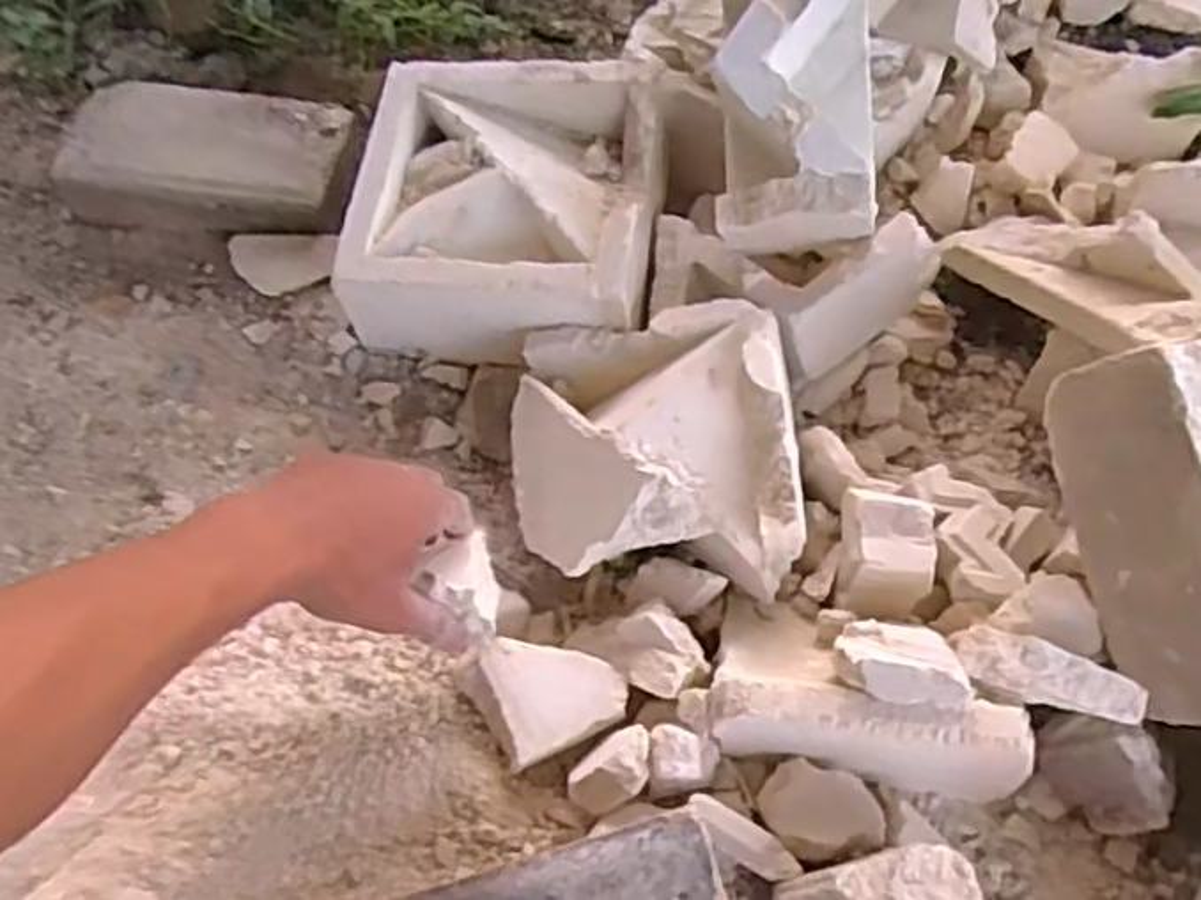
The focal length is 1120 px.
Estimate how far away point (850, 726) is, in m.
0.60
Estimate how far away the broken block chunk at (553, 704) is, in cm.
63.4
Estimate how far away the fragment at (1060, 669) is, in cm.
60.6
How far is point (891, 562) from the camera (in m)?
0.66
